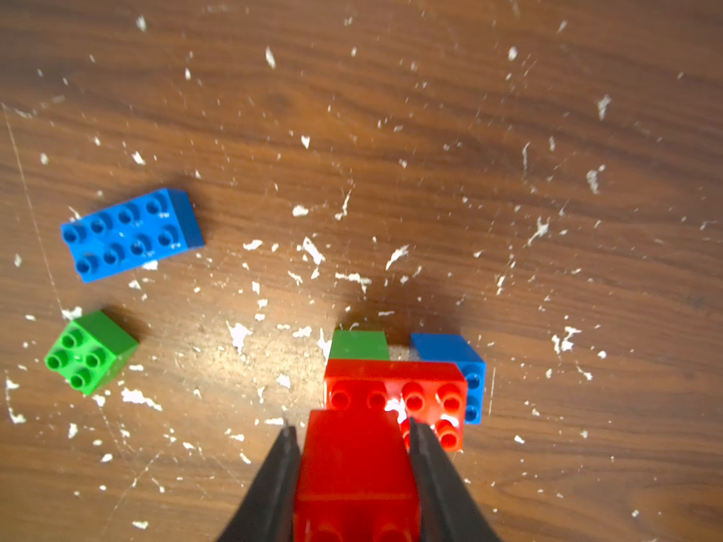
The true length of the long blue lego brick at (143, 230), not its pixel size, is 0.07 metres.
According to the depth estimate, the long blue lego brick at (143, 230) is 0.16 metres from the camera.
